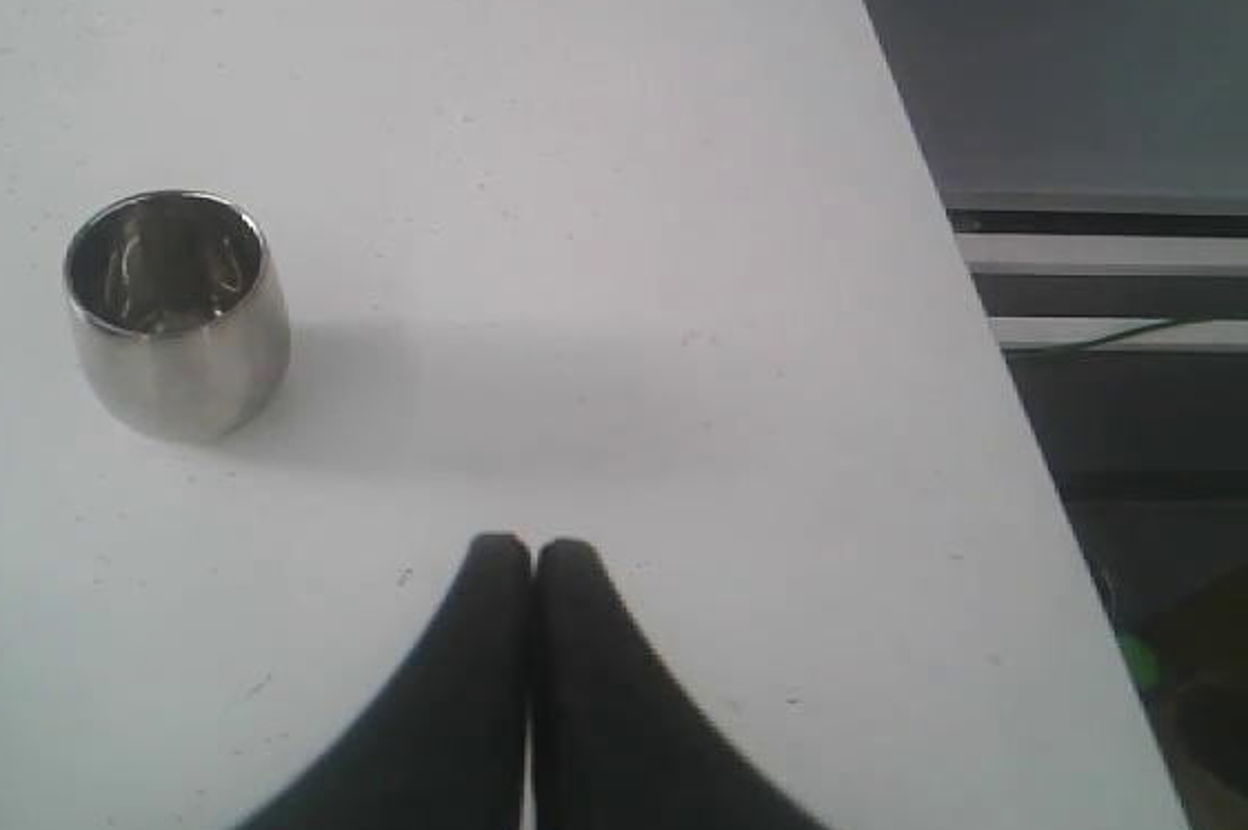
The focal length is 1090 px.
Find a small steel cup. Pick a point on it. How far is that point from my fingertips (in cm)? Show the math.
Where the fingertips would meet: pixel (529, 626), depth ≈ 12.0 cm
Small steel cup: pixel (169, 276), depth ≈ 41.6 cm
Ahead = object depth − fingertip depth = 41.6 − 12.0 = 29.6 cm
Right of the fingertips ≈ -13.8 cm
Down from the fingertips ≈ -5.5 cm
Distance = √(ahead² + right² + down²) = √(29.6² + (-13.8)² + (-5.5)²) = 33.1 cm
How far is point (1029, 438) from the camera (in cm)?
45.7
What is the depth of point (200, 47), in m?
0.563
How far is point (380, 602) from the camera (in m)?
0.390
